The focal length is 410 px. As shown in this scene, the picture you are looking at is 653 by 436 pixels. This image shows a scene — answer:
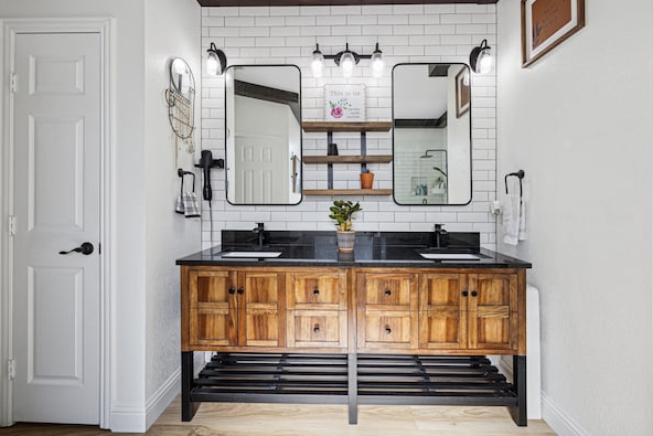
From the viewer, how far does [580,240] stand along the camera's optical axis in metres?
1.99

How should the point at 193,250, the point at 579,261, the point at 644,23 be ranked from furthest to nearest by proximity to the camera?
the point at 193,250 → the point at 579,261 → the point at 644,23

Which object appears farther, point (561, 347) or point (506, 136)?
point (506, 136)

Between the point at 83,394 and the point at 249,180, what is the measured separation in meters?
1.68

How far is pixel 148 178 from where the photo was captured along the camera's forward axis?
2.29 metres

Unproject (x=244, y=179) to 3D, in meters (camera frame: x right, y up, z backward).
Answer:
(-0.62, 0.29, -3.09)

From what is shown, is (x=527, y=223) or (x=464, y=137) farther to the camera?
(x=464, y=137)

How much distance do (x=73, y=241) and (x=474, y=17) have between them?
10.1 ft

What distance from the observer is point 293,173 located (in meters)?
3.08

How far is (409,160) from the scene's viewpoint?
303 cm

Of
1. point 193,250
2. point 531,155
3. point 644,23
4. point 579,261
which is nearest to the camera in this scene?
point 644,23

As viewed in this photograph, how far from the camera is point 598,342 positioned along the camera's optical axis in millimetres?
1865

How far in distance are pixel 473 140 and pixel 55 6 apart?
2788 mm

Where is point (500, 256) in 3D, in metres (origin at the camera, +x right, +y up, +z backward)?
(1.11, -0.24, -2.57)

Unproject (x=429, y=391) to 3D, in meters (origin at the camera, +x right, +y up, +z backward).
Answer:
(0.60, -1.01, -2.37)

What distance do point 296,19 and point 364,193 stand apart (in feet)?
4.68

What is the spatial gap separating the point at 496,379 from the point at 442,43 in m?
2.36

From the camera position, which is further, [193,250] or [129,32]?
[193,250]

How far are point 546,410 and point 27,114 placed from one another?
3399 mm

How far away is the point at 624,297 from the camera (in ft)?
5.49

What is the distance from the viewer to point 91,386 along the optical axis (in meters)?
2.30

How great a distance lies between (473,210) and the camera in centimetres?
304

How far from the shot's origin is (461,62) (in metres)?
3.01
